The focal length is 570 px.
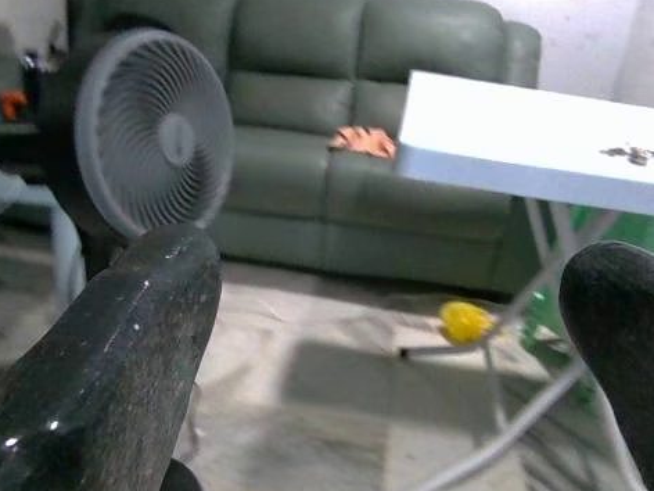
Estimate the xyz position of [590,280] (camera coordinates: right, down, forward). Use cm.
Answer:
(4.4, 0.6, 9.2)

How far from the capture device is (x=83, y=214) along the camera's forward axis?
0.63m

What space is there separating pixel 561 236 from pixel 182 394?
0.85 metres

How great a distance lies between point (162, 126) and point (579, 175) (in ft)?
1.61

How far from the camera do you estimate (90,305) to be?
0.239ft

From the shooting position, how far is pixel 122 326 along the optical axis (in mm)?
68

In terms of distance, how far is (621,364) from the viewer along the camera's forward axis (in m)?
0.09

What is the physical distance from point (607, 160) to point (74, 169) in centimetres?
63.8

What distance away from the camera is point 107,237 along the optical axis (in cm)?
66.9

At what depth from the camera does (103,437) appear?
61 millimetres

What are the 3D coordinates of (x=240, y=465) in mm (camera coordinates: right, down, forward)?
(-163, 416, 1105)

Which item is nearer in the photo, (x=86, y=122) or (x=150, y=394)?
(x=150, y=394)

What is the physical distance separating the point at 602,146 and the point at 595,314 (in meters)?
0.78

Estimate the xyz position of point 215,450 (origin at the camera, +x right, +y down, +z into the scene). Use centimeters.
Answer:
(-21.5, 39.6, 113.1)

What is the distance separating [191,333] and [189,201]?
65.0 centimetres

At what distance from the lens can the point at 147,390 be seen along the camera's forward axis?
0.236ft

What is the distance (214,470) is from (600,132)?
35.48 inches

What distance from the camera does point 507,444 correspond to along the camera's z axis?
1.05 meters

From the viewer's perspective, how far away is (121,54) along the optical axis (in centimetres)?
62.0

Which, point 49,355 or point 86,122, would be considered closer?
point 49,355

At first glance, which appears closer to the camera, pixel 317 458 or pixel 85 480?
pixel 85 480

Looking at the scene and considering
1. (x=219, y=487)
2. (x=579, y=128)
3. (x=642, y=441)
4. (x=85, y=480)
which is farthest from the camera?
(x=219, y=487)

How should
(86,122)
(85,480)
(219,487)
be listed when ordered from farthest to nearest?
(219,487)
(86,122)
(85,480)
